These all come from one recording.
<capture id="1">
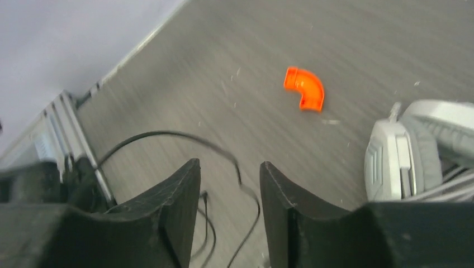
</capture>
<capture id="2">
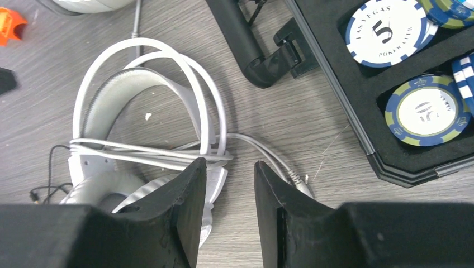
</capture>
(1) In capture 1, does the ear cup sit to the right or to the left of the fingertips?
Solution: right
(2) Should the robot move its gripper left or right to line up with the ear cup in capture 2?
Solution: left
